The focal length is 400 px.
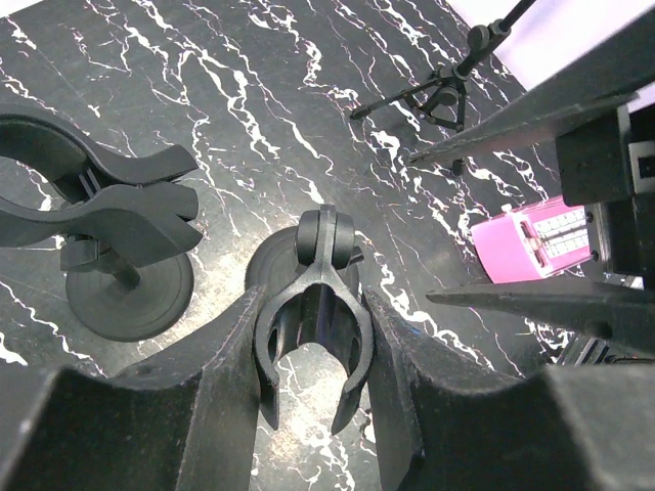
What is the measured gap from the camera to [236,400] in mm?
73

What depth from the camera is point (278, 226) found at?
438 mm

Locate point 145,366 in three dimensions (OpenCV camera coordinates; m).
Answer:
(-0.033, 0.022, 0.075)

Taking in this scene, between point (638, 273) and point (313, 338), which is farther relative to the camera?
point (638, 273)

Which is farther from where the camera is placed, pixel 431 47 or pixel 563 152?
pixel 431 47

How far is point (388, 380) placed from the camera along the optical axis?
0.071 m

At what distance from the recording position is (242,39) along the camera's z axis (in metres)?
0.482

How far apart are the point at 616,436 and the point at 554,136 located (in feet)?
0.639

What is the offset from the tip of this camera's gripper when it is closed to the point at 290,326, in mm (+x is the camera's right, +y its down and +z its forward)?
(-8, 7, -18)

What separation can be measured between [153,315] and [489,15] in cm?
62.2

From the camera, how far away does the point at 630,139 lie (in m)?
0.165

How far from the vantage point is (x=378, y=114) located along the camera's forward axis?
51.3 centimetres

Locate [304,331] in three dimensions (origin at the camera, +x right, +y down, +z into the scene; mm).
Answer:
(-5, 29, 140)

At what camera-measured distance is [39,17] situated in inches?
16.35

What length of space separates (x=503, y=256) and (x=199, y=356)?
0.461m

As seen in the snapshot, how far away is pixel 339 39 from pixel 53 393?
0.572m

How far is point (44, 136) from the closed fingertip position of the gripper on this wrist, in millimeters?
119

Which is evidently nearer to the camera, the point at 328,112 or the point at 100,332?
the point at 100,332

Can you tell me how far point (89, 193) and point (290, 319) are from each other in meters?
0.112

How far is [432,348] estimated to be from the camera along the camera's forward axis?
3.53 inches

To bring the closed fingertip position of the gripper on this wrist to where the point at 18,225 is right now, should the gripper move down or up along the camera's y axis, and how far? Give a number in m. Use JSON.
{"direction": "up", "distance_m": 0.026}

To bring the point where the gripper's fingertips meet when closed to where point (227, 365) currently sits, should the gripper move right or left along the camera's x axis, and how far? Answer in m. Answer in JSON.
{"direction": "left", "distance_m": 0.017}

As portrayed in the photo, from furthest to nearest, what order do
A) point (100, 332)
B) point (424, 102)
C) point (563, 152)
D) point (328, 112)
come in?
point (424, 102)
point (328, 112)
point (100, 332)
point (563, 152)

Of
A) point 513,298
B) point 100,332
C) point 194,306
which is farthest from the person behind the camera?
point 194,306

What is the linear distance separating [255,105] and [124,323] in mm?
276

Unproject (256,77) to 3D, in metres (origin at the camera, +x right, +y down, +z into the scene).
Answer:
(-0.076, -0.204, 0.474)

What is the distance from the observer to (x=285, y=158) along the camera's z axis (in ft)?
1.507
